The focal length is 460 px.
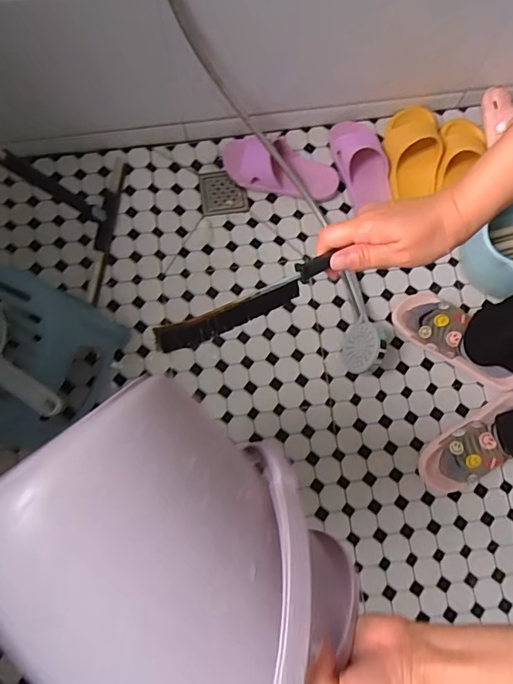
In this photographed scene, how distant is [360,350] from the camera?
33.47 inches

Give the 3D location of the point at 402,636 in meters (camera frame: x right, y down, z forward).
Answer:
(0.100, 0.201, 0.312)

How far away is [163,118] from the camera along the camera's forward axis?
3.054ft

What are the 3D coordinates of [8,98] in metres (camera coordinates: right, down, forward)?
(-0.435, -0.428, 0.802)

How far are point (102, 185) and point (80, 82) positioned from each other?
21.1cm

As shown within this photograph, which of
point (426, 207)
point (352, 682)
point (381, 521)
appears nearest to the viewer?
point (352, 682)

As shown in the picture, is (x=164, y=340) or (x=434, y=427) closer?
(x=164, y=340)

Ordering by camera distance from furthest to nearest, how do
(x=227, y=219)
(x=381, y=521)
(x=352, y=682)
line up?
(x=227, y=219) → (x=381, y=521) → (x=352, y=682)

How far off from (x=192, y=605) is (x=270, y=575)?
6.2 centimetres

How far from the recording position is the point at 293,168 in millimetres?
942

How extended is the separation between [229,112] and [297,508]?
0.85 meters

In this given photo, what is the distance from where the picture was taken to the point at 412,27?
82.2 cm

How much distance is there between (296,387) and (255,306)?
551 millimetres

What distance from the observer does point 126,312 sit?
2.990 feet

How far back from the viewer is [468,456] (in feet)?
2.60

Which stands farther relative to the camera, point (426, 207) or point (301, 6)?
point (301, 6)

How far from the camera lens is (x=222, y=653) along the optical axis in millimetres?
322

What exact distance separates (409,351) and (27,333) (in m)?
0.69

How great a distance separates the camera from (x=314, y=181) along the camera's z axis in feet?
3.13

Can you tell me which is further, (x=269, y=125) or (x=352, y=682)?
(x=269, y=125)

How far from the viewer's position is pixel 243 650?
0.32 m

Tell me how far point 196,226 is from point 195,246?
0.153ft

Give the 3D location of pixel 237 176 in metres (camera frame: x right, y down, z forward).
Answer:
(-0.041, -0.358, 0.985)
